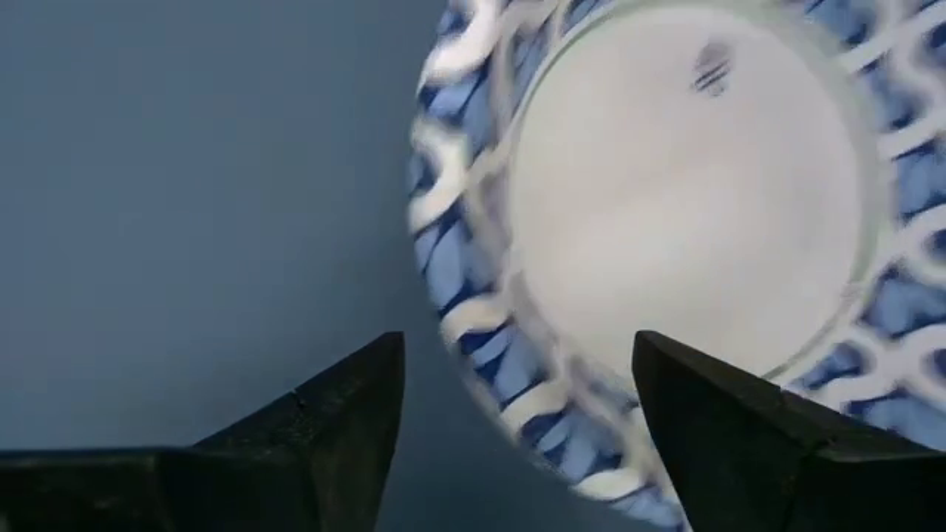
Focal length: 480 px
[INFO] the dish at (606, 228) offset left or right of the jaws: right 3 cm
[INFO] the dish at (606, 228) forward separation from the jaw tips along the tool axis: 6 cm
